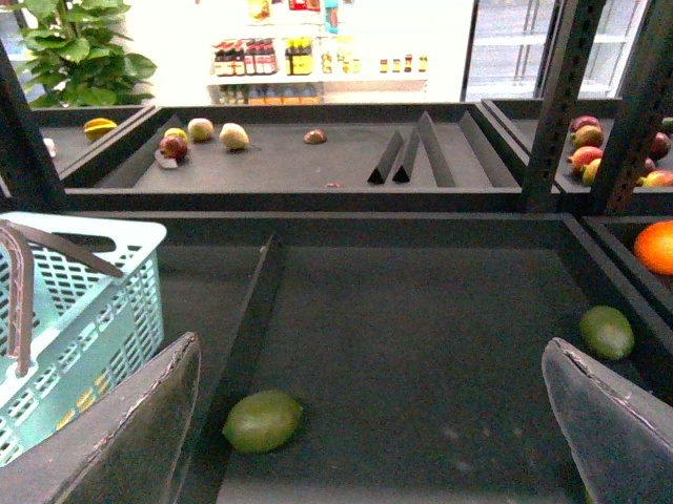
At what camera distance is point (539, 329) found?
2.190ft

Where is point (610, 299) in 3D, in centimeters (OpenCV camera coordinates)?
(43.5, 6.8, 66.0)

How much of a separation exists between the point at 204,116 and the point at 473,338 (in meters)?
1.373

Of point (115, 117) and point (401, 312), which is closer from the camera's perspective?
point (401, 312)

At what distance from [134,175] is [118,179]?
6.0cm

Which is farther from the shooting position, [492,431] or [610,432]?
[492,431]

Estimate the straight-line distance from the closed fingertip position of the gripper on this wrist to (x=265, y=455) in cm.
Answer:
45.9

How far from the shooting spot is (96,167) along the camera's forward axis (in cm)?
116.9

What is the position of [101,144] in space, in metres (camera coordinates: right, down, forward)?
(-0.708, -0.340, 1.250)

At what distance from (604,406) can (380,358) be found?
0.556m

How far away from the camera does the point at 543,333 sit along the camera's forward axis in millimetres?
658

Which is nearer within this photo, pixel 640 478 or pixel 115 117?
pixel 640 478

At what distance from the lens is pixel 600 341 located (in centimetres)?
58.8

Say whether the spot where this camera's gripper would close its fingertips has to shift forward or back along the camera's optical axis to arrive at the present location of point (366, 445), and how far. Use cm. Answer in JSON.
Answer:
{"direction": "forward", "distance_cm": 40.6}

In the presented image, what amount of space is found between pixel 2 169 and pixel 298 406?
82.3cm

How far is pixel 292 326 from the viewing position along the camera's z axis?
0.683 m

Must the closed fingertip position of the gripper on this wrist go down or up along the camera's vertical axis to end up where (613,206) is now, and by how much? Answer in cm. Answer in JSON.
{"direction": "up", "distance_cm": 12.4}

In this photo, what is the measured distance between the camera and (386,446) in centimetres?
50.5

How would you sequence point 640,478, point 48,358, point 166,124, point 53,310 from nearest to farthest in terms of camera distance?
point 640,478 → point 48,358 → point 53,310 → point 166,124

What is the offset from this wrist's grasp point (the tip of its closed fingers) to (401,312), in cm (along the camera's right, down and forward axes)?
(10.0, 7.1, 60.7)

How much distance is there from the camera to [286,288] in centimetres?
76.7

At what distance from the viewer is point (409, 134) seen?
1.458m

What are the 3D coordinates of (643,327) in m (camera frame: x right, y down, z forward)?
(0.428, 0.098, 0.580)

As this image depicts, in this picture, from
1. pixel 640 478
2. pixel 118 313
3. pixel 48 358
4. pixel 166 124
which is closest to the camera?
pixel 640 478

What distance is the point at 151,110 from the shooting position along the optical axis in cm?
153.6

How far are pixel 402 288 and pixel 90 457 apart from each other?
718mm

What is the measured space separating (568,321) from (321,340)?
15.93 inches
